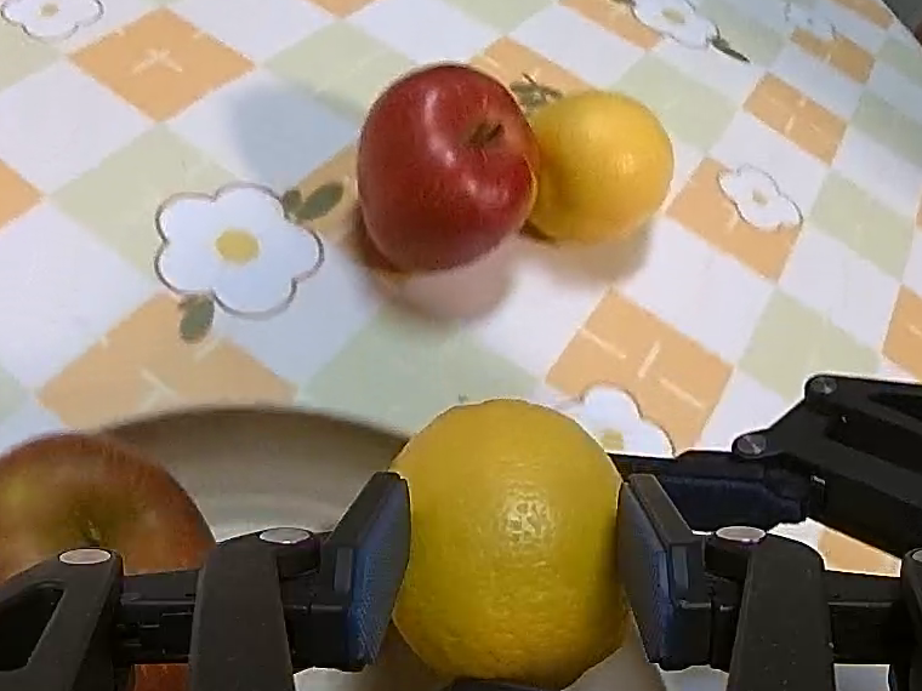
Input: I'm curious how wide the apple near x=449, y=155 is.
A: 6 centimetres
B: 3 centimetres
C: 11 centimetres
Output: A
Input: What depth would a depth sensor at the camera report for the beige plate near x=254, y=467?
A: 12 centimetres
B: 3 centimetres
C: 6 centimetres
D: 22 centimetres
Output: D
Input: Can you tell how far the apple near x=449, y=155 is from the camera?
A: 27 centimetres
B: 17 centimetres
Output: A
